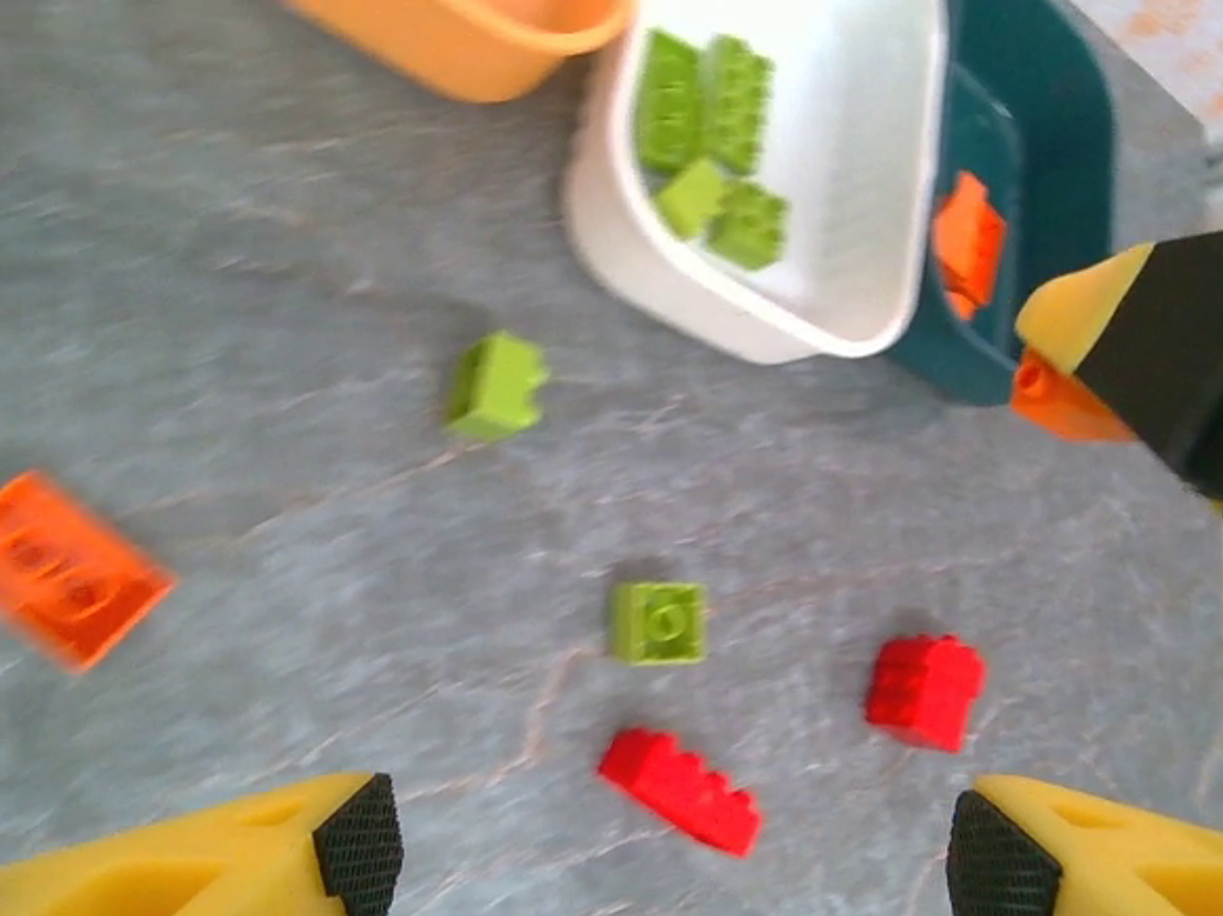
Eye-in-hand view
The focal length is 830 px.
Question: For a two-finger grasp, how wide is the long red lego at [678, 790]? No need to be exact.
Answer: 1 inch

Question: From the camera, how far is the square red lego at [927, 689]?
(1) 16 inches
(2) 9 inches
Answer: (1)

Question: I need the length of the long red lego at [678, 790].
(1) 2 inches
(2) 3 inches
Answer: (2)

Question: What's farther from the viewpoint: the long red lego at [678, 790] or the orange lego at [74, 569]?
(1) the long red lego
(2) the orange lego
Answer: (1)

